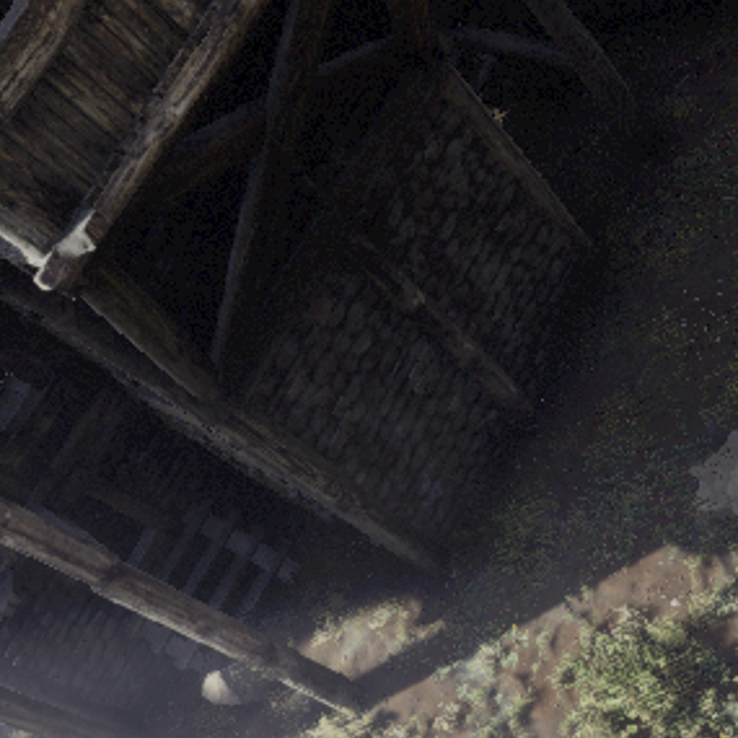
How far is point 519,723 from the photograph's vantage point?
30.6 feet

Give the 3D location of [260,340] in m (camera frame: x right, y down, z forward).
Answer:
(-1.22, -0.26, 9.63)

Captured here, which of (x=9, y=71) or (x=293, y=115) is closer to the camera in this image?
(x=9, y=71)

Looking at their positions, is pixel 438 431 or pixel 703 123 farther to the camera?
pixel 703 123

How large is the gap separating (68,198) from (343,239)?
4152 mm

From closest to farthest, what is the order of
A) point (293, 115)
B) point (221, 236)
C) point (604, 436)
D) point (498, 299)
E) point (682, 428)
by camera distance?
1. point (293, 115)
2. point (221, 236)
3. point (682, 428)
4. point (604, 436)
5. point (498, 299)

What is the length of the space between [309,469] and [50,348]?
3.73 metres

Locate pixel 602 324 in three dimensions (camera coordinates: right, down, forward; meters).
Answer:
(3.43, -0.58, 12.19)

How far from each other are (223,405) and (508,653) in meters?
4.71

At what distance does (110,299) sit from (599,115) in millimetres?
11171

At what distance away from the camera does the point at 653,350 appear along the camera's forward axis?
11166 millimetres

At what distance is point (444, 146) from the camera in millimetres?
10876

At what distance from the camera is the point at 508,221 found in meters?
11.6

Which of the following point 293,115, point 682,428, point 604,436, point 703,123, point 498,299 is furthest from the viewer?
point 703,123

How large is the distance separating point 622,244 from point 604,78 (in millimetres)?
2361

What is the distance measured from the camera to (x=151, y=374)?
8.98 meters

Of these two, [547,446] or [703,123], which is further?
[703,123]

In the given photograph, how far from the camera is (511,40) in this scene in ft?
43.5

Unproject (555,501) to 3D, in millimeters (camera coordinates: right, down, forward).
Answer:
(2524, 1819, 10917)

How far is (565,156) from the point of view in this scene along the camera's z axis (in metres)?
15.2

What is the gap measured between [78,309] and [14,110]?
2.73 meters

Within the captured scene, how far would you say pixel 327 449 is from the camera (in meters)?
10.4

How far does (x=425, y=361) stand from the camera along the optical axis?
11020 mm
